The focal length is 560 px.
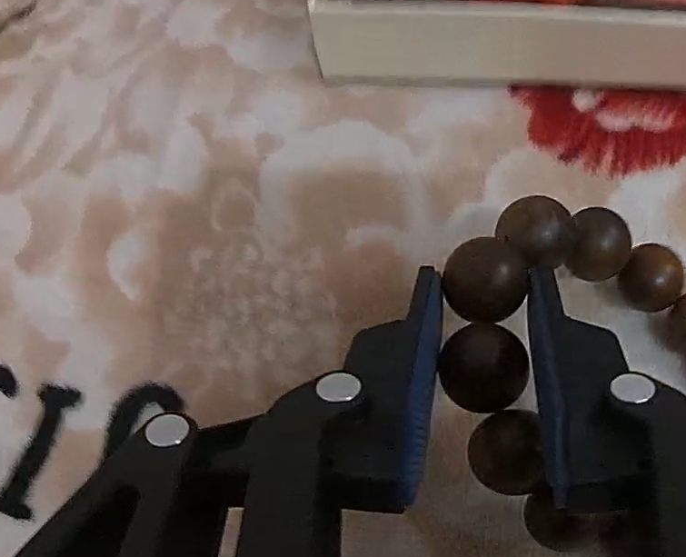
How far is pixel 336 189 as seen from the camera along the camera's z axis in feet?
0.619

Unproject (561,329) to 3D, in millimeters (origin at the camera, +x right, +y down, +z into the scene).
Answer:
(37, 10, 92)

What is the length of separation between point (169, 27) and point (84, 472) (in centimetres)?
21.0

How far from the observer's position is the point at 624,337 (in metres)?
0.143

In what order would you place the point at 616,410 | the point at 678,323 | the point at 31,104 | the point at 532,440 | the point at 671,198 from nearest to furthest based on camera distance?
1. the point at 616,410
2. the point at 532,440
3. the point at 678,323
4. the point at 671,198
5. the point at 31,104

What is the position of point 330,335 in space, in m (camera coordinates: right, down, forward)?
(-0.004, 0.017, 0.163)

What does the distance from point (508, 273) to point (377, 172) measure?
3.38 inches

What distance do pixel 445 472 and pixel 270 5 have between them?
221mm

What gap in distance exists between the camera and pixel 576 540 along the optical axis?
10.6 cm

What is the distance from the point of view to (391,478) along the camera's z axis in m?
0.072

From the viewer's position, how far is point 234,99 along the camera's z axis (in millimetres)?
219

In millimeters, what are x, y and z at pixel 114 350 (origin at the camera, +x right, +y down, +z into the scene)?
(-74, 26, 170)

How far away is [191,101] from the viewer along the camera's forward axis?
0.729 feet

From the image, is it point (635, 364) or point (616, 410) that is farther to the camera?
point (635, 364)

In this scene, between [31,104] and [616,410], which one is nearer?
[616,410]

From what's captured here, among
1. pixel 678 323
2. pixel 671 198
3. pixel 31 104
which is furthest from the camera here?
pixel 31 104

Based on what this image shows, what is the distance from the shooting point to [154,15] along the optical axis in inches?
10.52

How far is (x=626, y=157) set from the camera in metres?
0.173

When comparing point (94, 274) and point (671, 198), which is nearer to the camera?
point (671, 198)

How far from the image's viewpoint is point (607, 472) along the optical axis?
6.5cm

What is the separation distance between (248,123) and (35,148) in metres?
0.109

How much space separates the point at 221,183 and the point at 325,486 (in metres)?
0.147

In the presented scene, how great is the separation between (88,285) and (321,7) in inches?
5.07
